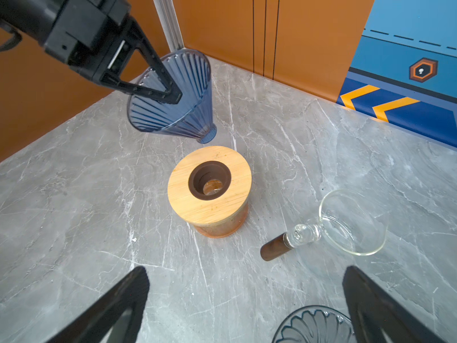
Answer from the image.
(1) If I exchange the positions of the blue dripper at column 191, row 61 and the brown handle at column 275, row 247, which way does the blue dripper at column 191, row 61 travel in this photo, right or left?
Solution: right
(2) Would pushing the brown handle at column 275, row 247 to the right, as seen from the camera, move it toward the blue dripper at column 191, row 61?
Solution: no
